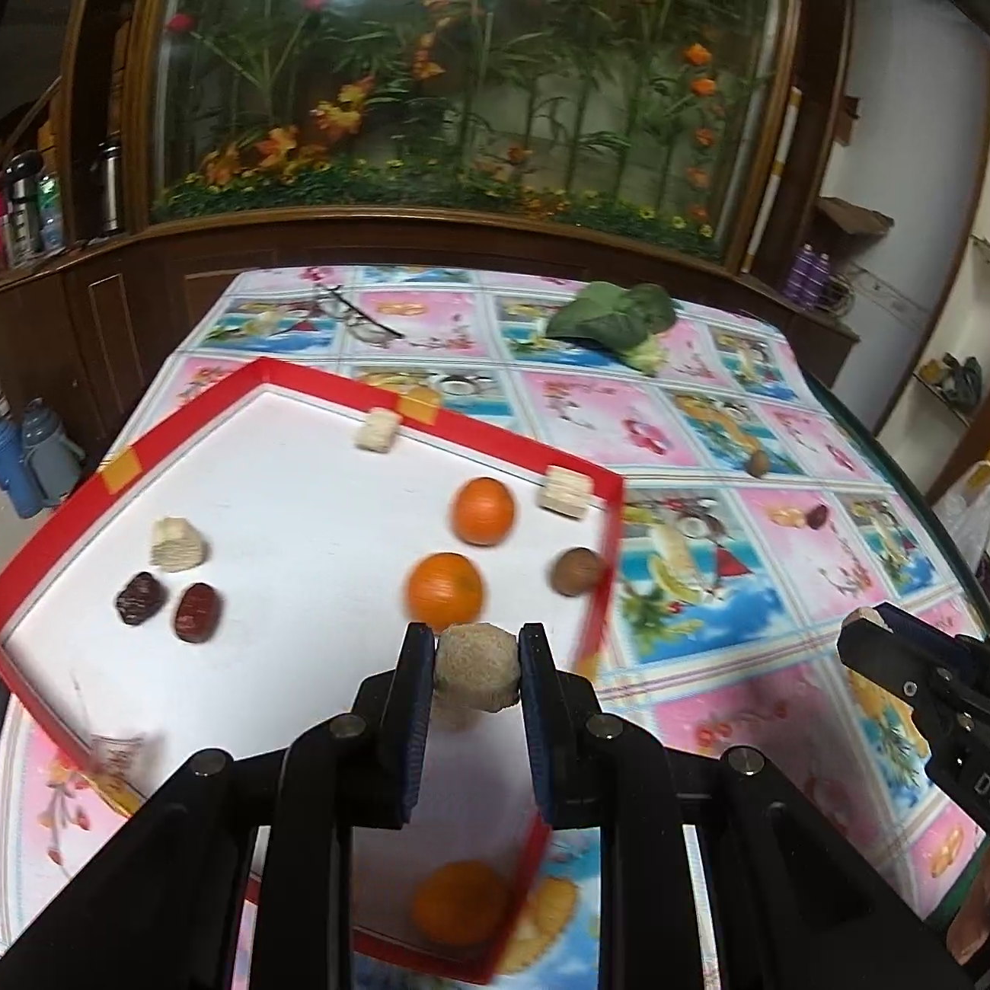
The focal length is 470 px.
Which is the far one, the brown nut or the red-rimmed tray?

the red-rimmed tray

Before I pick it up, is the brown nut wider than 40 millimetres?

no

